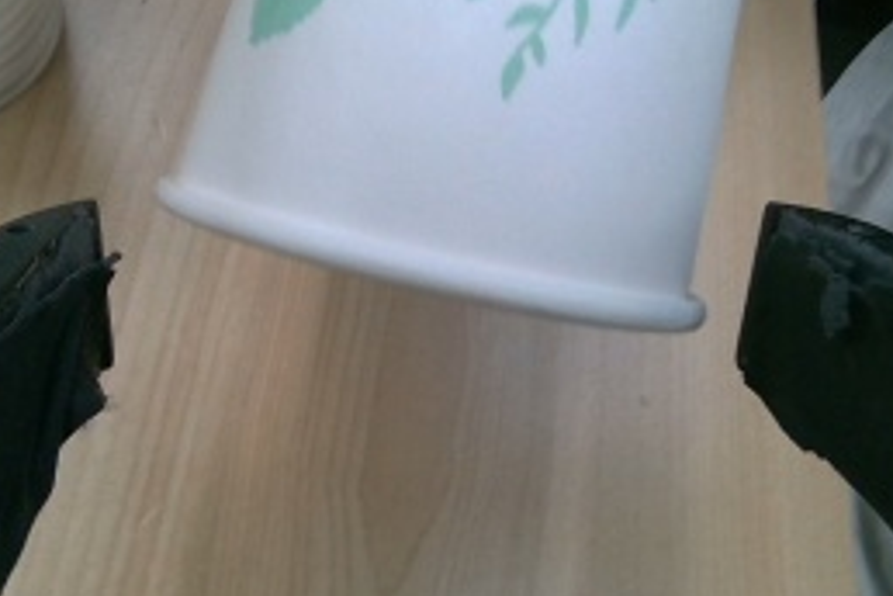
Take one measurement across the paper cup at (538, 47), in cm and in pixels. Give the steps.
True size ≈ 5.1 cm
Endpoints: (232, 4), (729, 75)
Apparent size = √((729 - 232)² + (75 - 4)²) = 502 px
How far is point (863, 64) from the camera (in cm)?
29.3
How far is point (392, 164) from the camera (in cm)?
6.6
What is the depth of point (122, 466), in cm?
17.1
